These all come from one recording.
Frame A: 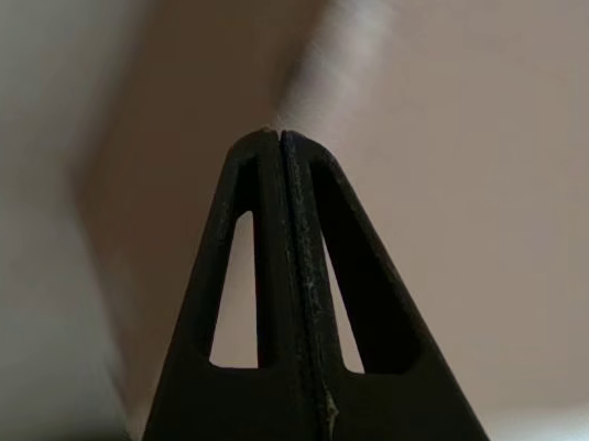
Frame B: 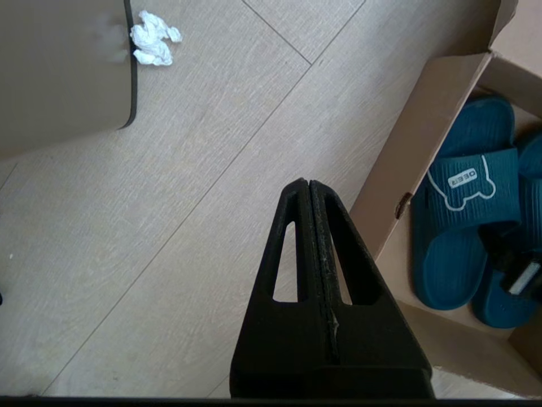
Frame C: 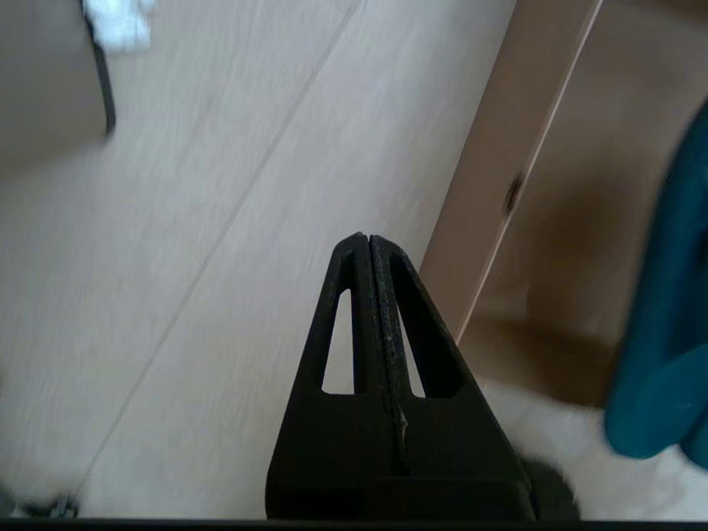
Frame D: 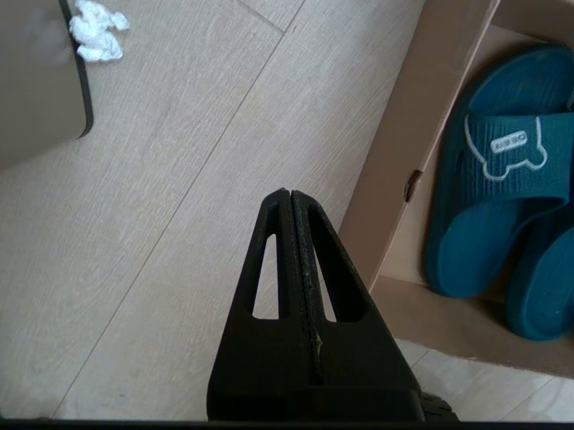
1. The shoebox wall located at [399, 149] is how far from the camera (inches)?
Approx. 14.9 inches
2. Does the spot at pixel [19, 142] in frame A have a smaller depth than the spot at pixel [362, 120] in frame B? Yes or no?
Yes
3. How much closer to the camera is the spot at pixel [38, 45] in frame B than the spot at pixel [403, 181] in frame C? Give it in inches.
7.5 inches
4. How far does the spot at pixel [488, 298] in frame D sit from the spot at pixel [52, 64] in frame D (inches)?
Approx. 22.8 inches
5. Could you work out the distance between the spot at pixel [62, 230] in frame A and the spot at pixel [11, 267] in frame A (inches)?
Approx. 1.6 inches
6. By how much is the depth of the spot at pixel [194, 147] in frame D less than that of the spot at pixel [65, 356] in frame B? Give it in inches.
4.6 inches
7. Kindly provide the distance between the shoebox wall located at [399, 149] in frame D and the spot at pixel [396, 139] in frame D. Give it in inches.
Approx. 0.8 inches
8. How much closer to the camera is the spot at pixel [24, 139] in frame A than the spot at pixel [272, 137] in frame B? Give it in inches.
4.0 inches
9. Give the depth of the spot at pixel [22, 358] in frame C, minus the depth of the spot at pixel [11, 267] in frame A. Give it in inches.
2.6 inches
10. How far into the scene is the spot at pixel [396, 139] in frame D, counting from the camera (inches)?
Approx. 15.5 inches
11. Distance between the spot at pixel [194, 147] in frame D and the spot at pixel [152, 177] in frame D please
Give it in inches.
Approx. 2.4 inches
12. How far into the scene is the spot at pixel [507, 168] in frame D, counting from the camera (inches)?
Approx. 15.5 inches
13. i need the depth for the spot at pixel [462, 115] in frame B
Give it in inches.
Approx. 16.8 inches
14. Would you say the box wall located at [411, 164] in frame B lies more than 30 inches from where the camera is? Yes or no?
No
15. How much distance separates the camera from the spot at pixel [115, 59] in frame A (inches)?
Approx. 14.2 inches
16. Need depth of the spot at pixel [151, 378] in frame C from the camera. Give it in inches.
Approx. 20.2 inches
